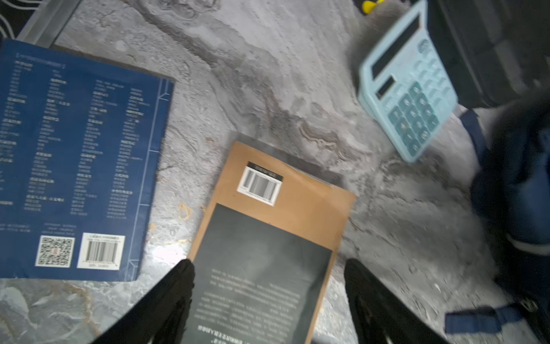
Along the image's horizontal, which way should someone push the blue book to move it toward the mint calculator, right or left?
A: right
B: left
A
After the blue book and the mint calculator trade places, the blue book ends up on which side of where it started in the image, right or left?
A: right
B: left
A
